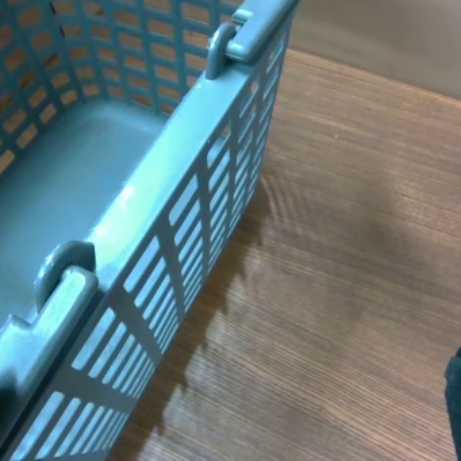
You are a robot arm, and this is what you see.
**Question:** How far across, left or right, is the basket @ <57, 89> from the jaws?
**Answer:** left 176 mm

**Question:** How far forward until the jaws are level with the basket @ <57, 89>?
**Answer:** about 403 mm

